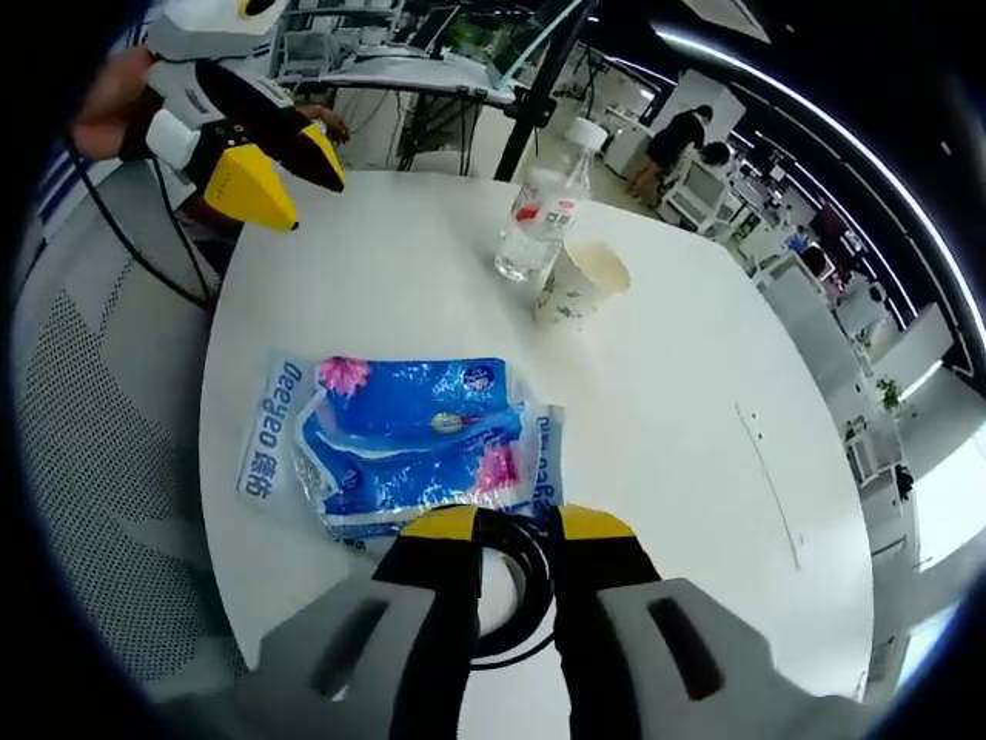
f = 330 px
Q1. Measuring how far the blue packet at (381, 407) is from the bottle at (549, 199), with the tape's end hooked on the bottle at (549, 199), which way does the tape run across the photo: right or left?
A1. left

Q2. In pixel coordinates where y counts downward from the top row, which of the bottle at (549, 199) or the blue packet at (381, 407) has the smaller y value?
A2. the bottle

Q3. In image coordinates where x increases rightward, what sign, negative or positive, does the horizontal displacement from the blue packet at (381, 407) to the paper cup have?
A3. positive

